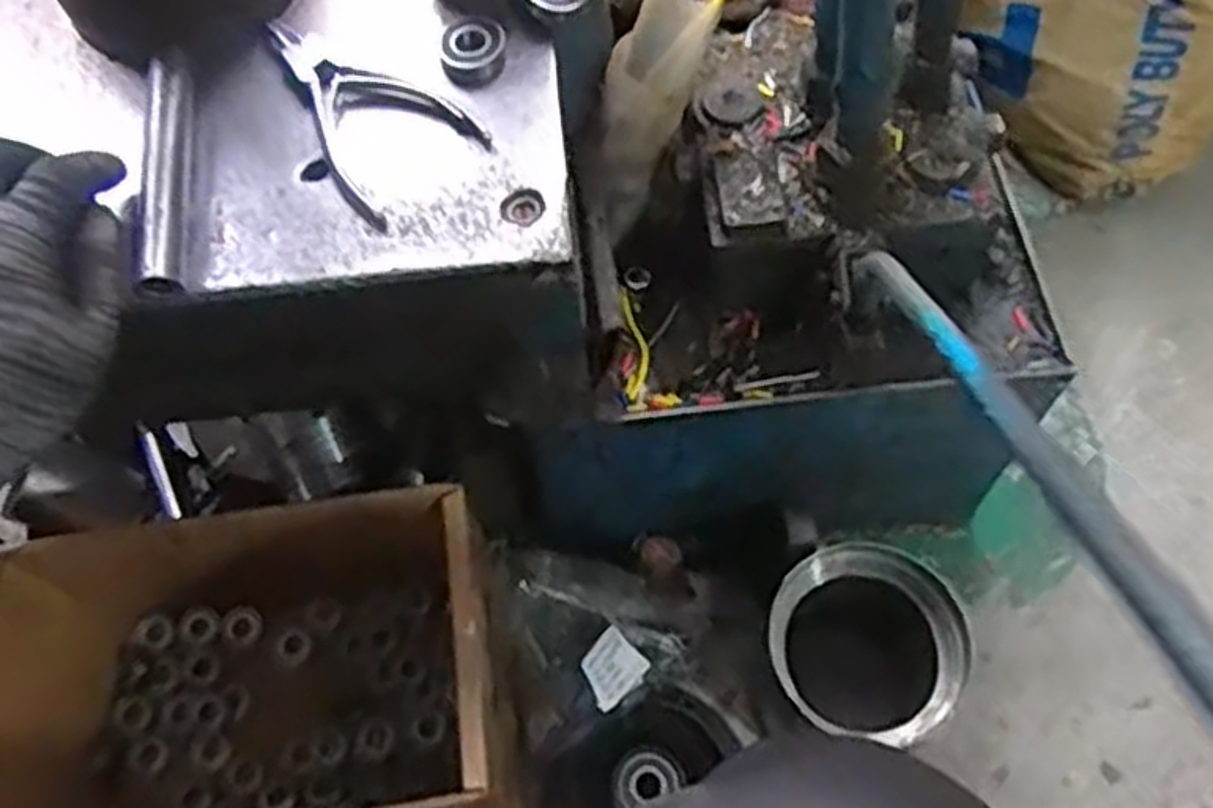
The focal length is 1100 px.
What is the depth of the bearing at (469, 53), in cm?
54.6
